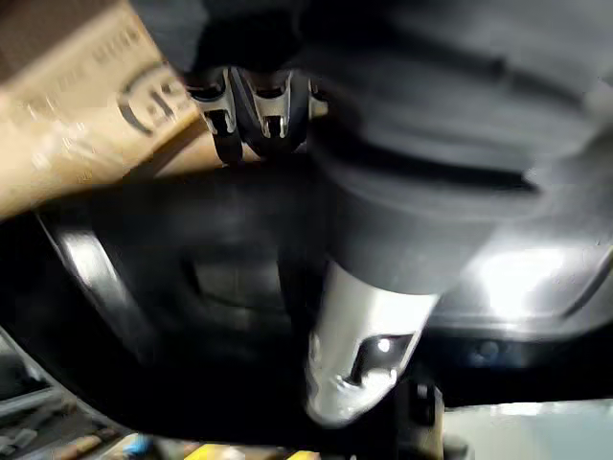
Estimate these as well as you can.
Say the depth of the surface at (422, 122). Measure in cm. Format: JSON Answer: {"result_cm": 6.3}
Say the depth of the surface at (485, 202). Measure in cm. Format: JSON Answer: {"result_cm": 6.8}
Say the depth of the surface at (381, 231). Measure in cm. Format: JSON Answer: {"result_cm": 7.5}
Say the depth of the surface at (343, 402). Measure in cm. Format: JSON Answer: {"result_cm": 14.0}
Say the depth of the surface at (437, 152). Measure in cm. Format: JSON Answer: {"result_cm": 6.7}
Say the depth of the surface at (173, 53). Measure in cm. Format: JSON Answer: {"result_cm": 9.1}
